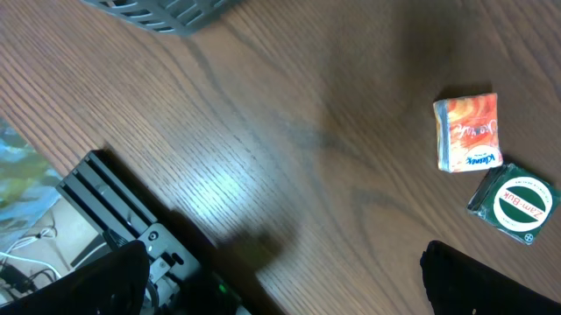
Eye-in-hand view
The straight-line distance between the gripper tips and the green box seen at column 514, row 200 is 0.300 meters.
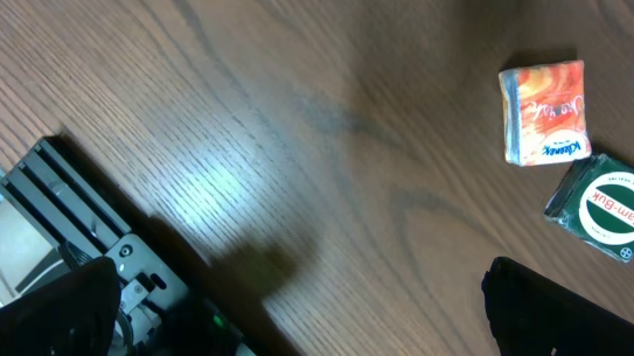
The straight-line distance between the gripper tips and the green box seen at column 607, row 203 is 0.300 meters.
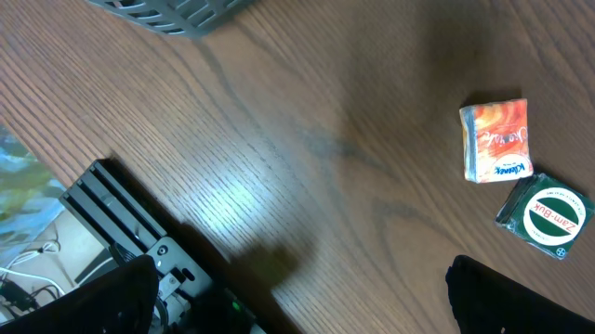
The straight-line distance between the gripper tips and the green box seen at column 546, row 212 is 0.300 meters.
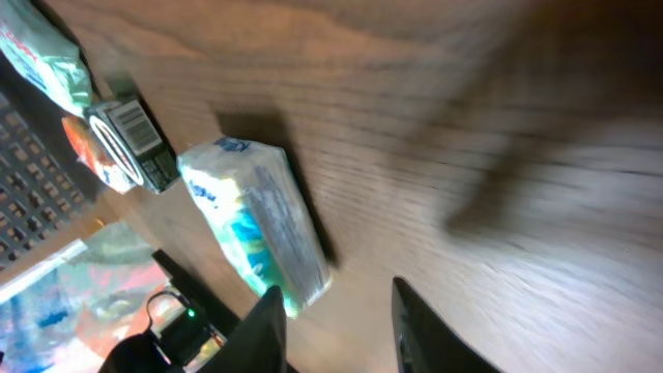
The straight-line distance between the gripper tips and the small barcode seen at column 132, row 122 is 0.183 meters.
